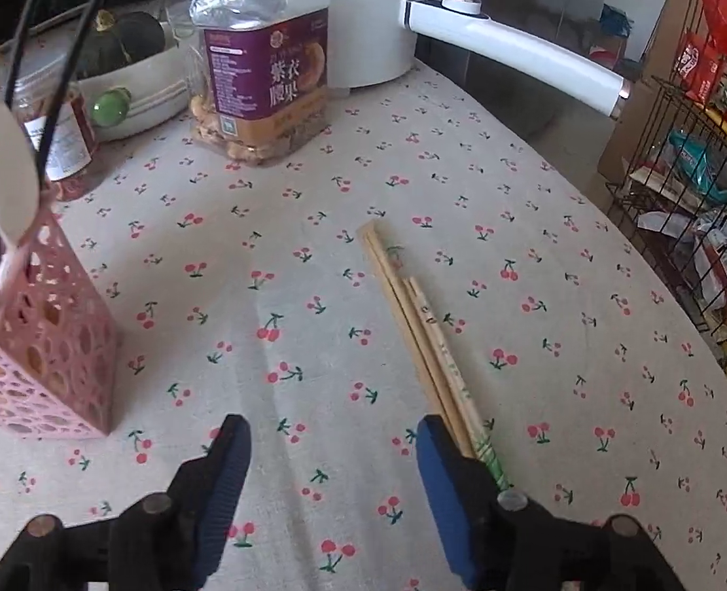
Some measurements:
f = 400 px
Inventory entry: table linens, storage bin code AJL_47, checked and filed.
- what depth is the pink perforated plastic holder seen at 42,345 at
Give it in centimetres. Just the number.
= 11.7
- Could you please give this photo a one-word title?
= Tabletop
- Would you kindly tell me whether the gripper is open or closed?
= The gripper is open.
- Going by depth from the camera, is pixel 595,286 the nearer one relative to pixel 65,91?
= No
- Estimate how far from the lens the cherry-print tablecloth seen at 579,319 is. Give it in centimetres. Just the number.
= 22.7
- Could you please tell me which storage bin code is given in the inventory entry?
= Bin code AJL_47
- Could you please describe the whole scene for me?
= A table covered with a white cloth printed with small red cherries has a few slender sticks lying on it, in front of a gripper's dark fingers. A pink perforated holder stands on the left, with a clear container with a purple label and other items towards the back. A black wire rack holding various packages is on the right.
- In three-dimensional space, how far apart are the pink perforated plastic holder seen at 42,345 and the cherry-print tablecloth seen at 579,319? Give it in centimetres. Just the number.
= 28.1
